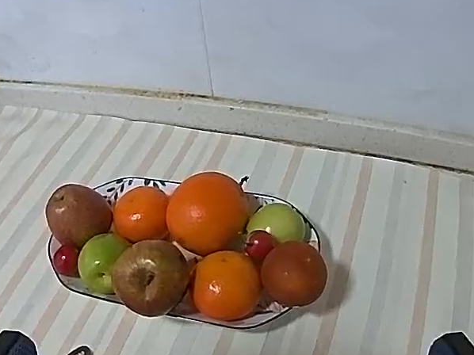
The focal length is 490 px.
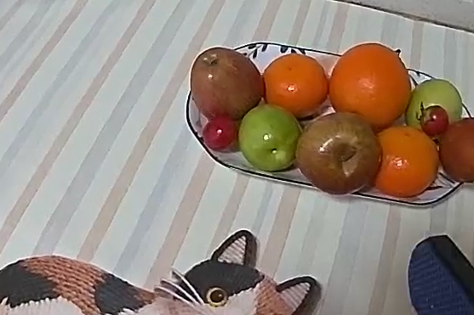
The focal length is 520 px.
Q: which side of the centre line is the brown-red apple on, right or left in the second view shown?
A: Right.
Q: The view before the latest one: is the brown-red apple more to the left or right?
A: Left.
